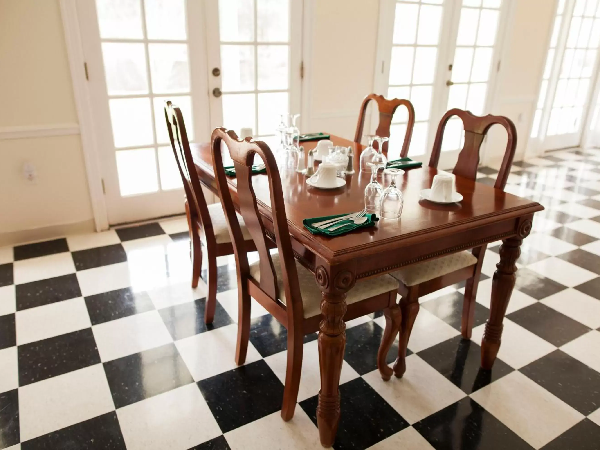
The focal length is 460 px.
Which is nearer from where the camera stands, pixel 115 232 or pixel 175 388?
pixel 175 388

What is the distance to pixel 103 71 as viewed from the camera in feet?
9.29

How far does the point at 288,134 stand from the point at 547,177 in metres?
3.45

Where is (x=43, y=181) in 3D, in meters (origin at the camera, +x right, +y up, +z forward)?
(-1.60, 0.27, 2.89)

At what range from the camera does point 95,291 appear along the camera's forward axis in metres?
2.43

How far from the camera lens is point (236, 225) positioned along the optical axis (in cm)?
161

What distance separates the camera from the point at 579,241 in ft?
10.2

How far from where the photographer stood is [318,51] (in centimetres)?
349

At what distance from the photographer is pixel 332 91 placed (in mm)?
3680

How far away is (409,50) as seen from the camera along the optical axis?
13.1 feet

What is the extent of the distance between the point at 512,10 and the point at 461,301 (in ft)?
11.0

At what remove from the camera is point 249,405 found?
1.70m

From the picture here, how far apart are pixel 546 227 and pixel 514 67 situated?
2.13m

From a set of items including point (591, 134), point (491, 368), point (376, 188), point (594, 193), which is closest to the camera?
point (376, 188)

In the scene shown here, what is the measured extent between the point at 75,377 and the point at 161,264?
0.97 meters

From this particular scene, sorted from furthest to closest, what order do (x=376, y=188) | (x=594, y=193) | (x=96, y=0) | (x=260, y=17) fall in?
(x=594, y=193) → (x=260, y=17) → (x=96, y=0) → (x=376, y=188)

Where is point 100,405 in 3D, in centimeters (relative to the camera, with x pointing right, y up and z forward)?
(-73, -66, 170)

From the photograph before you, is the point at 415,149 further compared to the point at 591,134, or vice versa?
the point at 591,134

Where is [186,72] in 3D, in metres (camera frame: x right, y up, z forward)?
(-0.76, 1.02, 3.10)

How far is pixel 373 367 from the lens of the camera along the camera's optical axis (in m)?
1.90

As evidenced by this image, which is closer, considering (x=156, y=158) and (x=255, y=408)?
(x=255, y=408)

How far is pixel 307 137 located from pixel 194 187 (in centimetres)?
87

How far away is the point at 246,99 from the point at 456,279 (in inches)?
84.7
